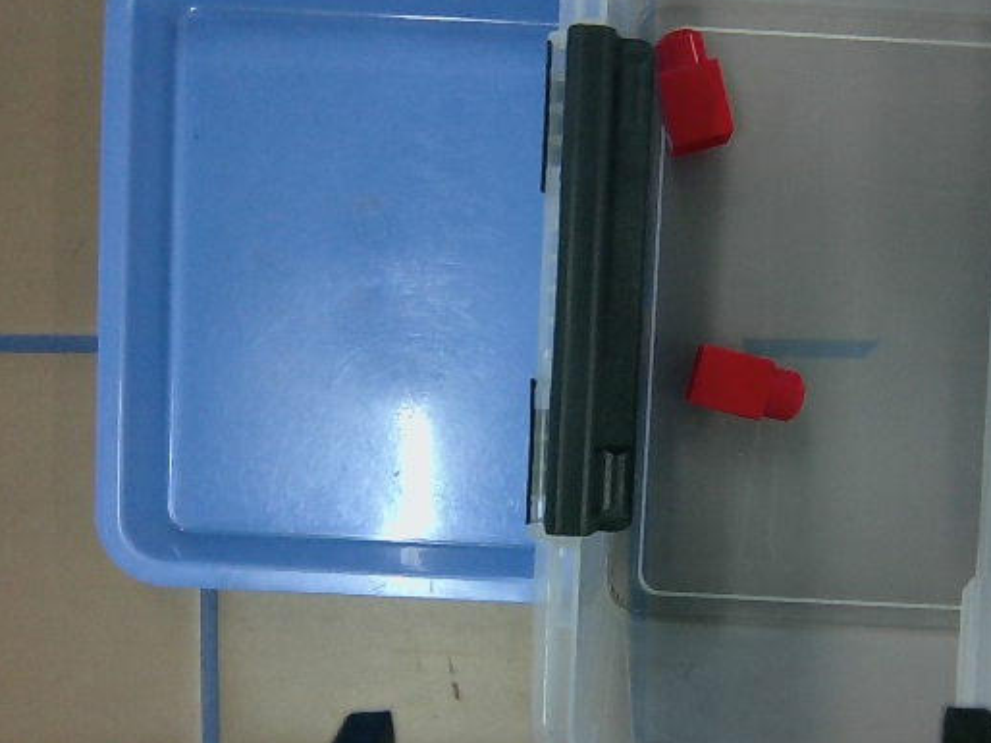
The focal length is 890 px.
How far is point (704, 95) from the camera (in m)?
0.447
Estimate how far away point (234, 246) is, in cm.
48.8
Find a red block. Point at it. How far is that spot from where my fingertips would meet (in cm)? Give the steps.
Where the fingertips would meet: at (673, 718), depth ≈ 16.0 cm
Red block: at (735, 383), depth ≈ 45.1 cm
Ahead = object depth - fingertip depth = 45.1 - 16.0 = 29.1 cm
Right of the fingertips ≈ 5.3 cm
Down from the fingertips ≈ -6.3 cm
Distance = √(ahead² + right² + down²) = √(29.1² + 5.3² + (-6.3)²) = 30.2 cm
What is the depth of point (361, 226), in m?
0.487
